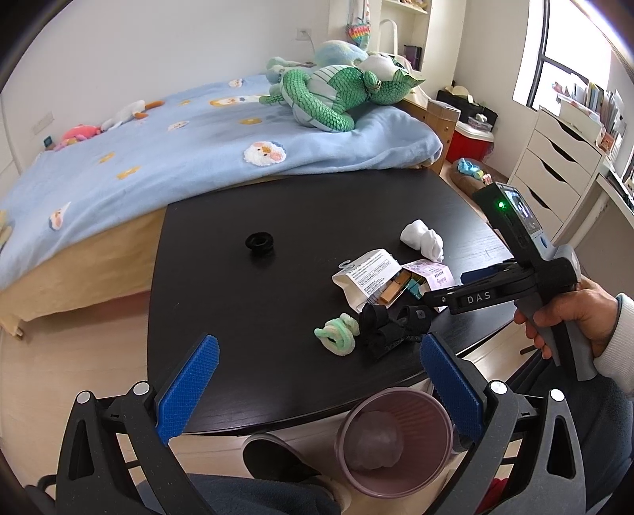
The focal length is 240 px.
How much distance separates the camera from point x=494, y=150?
1.265 meters
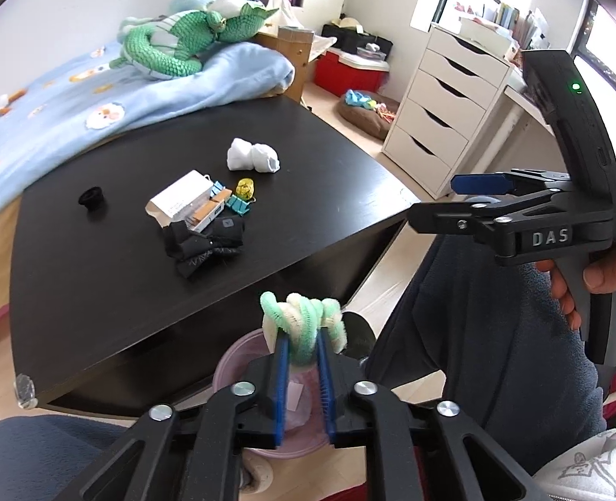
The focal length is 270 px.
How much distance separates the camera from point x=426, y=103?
0.870 meters
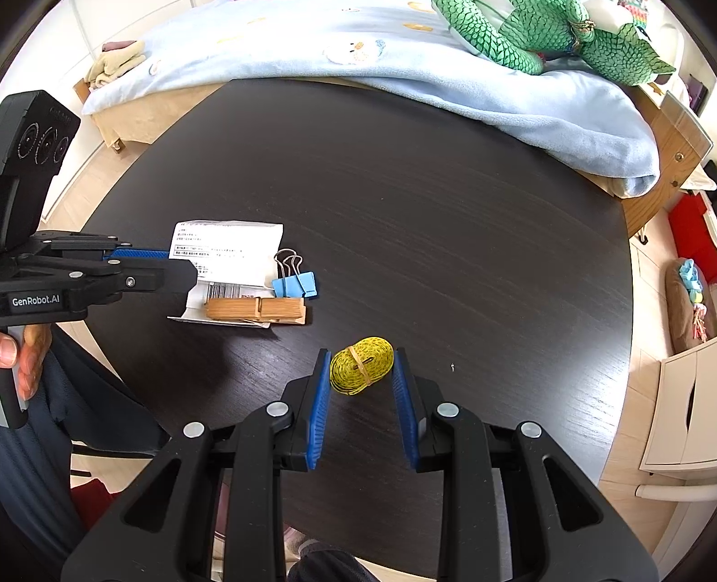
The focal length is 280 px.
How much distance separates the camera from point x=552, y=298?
0.165 meters
